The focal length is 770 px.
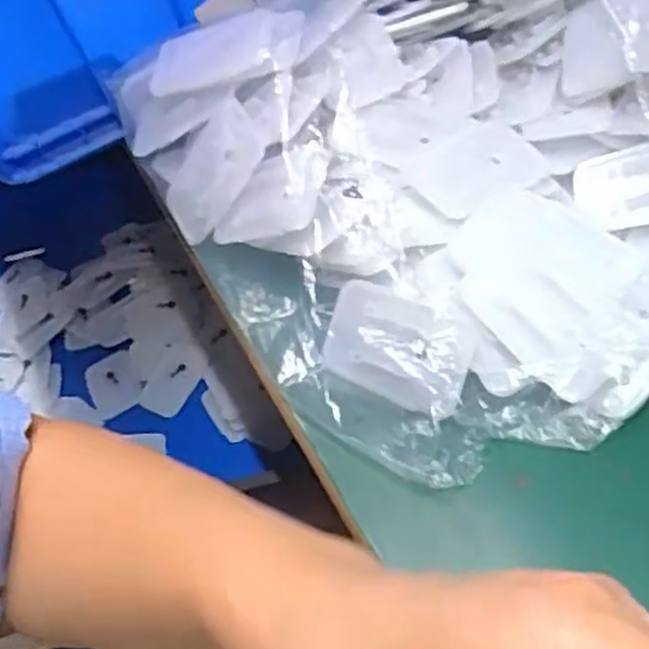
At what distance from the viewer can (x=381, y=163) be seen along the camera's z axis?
37.9 cm

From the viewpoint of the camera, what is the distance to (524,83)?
16.34 inches

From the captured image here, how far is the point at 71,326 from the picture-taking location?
2.622ft

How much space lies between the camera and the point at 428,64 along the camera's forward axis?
42.7cm

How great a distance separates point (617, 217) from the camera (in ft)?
1.114

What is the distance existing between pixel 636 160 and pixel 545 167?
0.140 feet

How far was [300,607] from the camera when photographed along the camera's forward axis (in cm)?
18.0

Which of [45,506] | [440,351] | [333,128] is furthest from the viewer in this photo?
[333,128]

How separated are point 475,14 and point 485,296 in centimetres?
21.8

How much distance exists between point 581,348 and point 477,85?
0.604ft

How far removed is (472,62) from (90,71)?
20.8cm

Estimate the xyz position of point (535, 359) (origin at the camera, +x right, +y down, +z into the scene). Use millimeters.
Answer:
(84, 14, 297)

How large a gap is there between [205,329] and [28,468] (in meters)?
0.464

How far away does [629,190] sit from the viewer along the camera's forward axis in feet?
1.135

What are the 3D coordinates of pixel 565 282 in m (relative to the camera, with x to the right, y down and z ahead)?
(0.101, -0.017, 0.312)

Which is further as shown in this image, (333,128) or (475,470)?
(333,128)

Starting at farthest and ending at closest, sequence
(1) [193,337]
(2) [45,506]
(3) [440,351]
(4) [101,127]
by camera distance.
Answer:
(1) [193,337] → (4) [101,127] → (3) [440,351] → (2) [45,506]

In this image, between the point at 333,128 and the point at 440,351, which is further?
the point at 333,128

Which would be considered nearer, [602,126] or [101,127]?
[602,126]

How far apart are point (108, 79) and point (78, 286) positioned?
0.409 meters

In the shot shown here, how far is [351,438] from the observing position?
31.6cm

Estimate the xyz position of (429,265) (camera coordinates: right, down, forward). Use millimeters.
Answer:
(45, -25, 325)

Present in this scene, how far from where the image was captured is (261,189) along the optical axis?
0.384m
